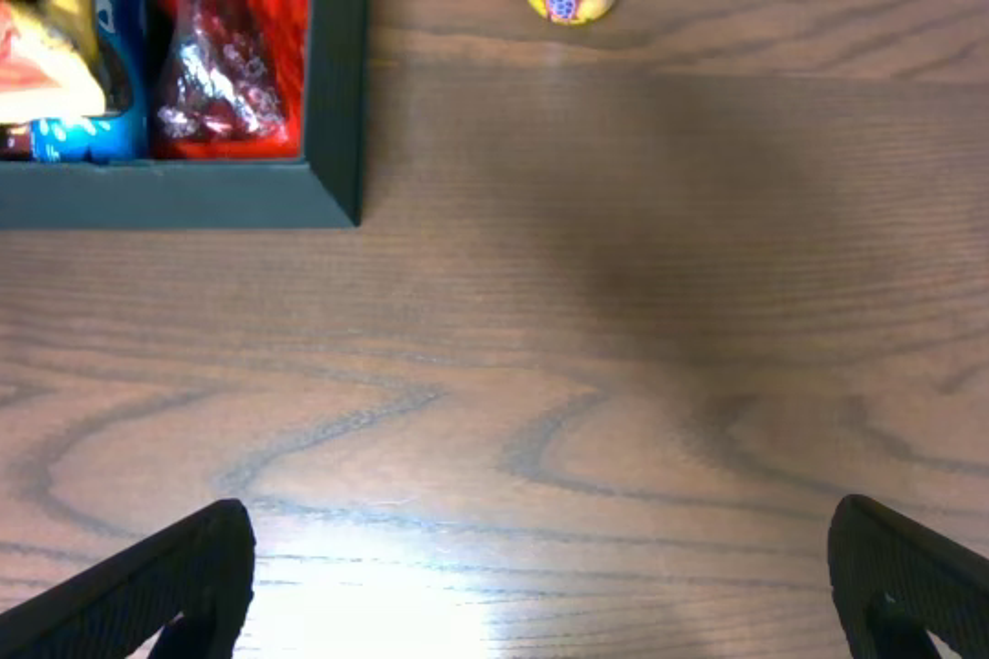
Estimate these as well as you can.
Am I, at my fingertips, closer than 20 centimeters to the box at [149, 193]?
Answer:
no
